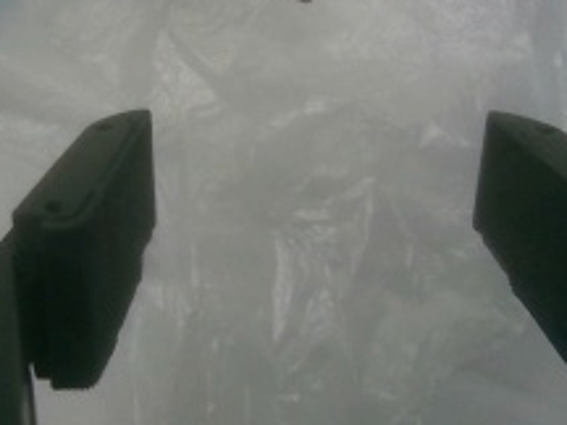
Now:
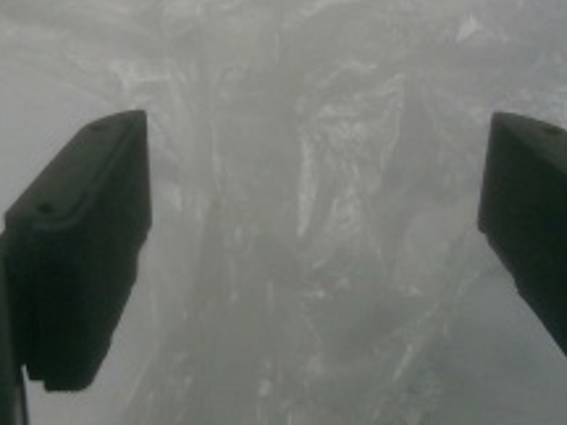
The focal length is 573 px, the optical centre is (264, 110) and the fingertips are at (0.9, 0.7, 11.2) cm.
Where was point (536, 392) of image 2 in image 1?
out of view
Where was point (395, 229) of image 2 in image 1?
[365, 331]
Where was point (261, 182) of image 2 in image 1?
[237, 290]
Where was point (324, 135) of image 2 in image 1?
[297, 239]
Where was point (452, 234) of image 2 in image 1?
[421, 336]
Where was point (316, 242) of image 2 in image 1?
[290, 346]
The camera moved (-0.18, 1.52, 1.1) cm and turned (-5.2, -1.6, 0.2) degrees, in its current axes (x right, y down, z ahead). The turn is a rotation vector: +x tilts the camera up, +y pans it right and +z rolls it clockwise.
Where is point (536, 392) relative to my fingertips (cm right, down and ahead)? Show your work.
Same point in image 1: out of view, so can't triangulate
Depth ≈ 13.1 cm
Right of the camera = (x - centre x) × depth / focal length = (536 - 264) × 13.1 / 573 = 6.2 cm
Down from the camera = (y - centre y) × depth / focal length = (392 - 110) × 13.1 / 573 = 6.4 cm
From the fingertips = (right, down, depth) - fingertips = (6.2, 6.4, 13.1) - (0.9, 0.7, 11.2) = (5.3, 5.7, 1.9) cm
Would the fingertips close on that exact spot? no
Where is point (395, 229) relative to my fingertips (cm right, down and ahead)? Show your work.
Same point in image 1: (365, 331)
Lens distortion: small
Without the rotation = (365, 331) rotated by (5.2, 1.6, -0.2) degrees = (379, 274)
Disparity in y = 274 - 229 = 45 px
Pixels from centre = 274 - 110 = 164 px
Depth = (focal length × move down - pixels from centre × move ahead) / disparity = (573 × 1.52 - 164 × 1.1) / 45 = (870.96 - 180.4) / 45 = 690.56 / 45 = 15.3 cm
Right of the camera = (x - centre x) × depth / focal length = (395 - 264) × 15.3 / 573 = 3.5 cm
Down from the camera = (y - centre y) × depth / focal length = (229 - 110) × 15.3 / 573 = 3.2 cm
From the fingertips = (right, down, depth) - fingertips = (3.5, 3.2, 15.3) - (0.9, 0.7, 11.2) = (2.6, 2.5, 4.1) cm
Would the fingertips close on that exact spot? no
